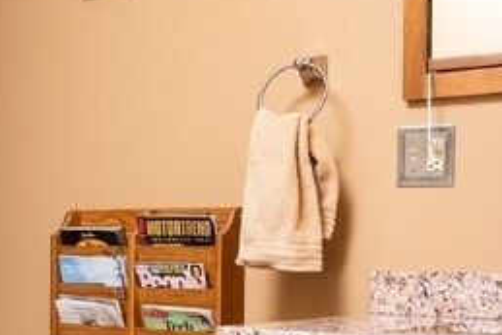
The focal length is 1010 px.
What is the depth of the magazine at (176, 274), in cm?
252.0
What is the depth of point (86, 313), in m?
2.682
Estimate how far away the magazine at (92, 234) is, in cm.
266.6
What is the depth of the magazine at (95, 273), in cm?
267.2
